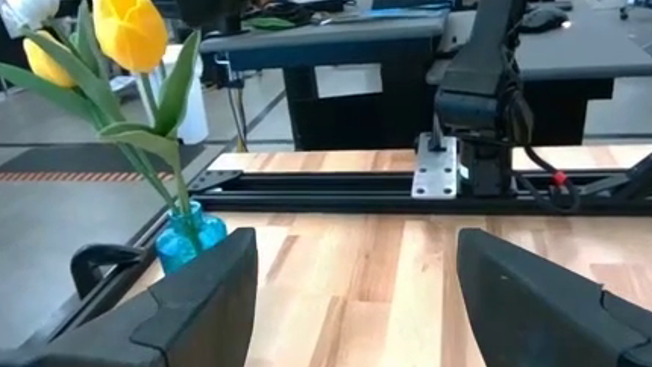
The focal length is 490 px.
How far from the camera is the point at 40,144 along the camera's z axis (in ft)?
11.612

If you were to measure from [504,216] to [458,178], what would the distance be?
71mm

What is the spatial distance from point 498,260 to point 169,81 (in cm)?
25.5

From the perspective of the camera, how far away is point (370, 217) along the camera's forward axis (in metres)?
0.574

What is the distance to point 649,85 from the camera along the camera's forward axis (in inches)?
120.41

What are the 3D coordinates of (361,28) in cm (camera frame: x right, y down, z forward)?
(6.3, -27.7, 86.3)

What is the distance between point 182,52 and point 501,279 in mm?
250

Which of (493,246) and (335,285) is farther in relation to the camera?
(335,285)

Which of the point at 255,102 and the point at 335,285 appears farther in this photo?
the point at 255,102

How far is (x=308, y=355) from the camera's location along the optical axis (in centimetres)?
40.3

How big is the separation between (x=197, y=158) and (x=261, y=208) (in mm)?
2489

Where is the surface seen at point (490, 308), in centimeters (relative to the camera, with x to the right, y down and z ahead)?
(3.0, 2.3, 9.2)

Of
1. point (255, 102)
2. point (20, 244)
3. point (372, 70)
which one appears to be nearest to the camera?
point (372, 70)

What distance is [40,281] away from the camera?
203.7cm

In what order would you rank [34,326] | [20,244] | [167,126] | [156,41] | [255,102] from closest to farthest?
1. [156,41]
2. [167,126]
3. [34,326]
4. [20,244]
5. [255,102]

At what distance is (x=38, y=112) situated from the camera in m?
4.300

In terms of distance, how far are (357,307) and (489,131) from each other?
222mm

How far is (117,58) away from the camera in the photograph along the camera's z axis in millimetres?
238

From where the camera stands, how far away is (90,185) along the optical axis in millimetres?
2821

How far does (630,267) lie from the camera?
0.447m

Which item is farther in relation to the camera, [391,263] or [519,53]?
[519,53]

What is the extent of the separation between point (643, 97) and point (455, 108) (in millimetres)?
2991

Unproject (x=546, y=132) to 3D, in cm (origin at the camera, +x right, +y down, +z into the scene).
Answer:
(38.0, -8.8, 84.9)
